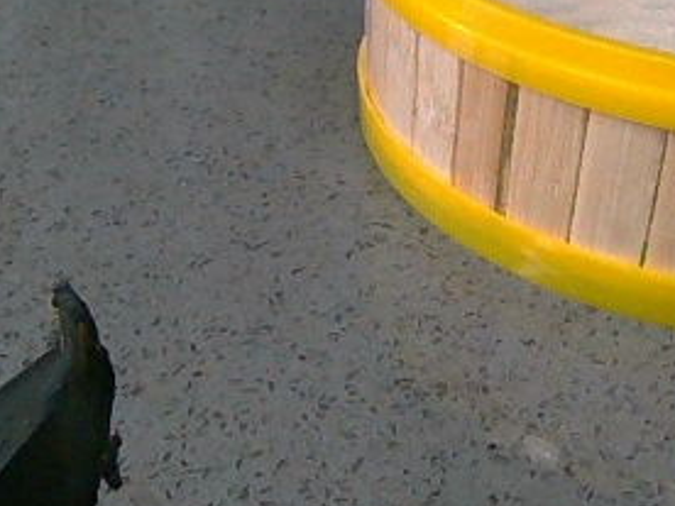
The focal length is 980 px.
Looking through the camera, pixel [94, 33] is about 35 cm away.
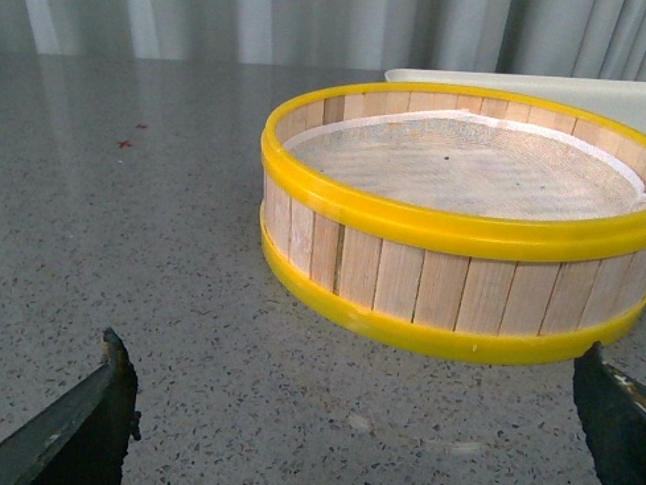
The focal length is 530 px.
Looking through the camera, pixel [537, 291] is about 21 cm away.
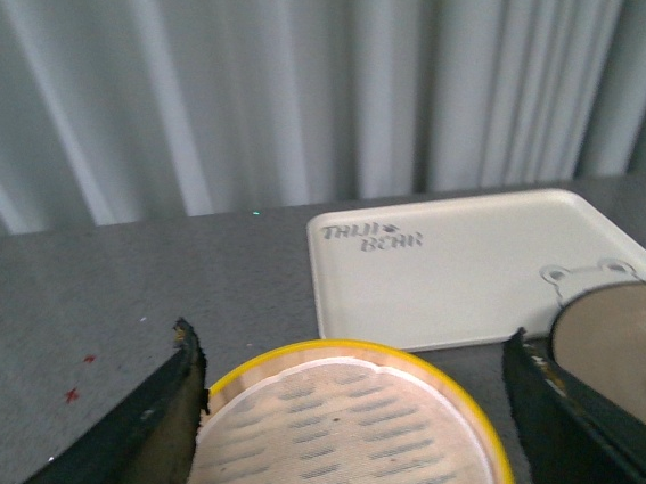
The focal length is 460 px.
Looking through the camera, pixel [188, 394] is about 8 cm away.
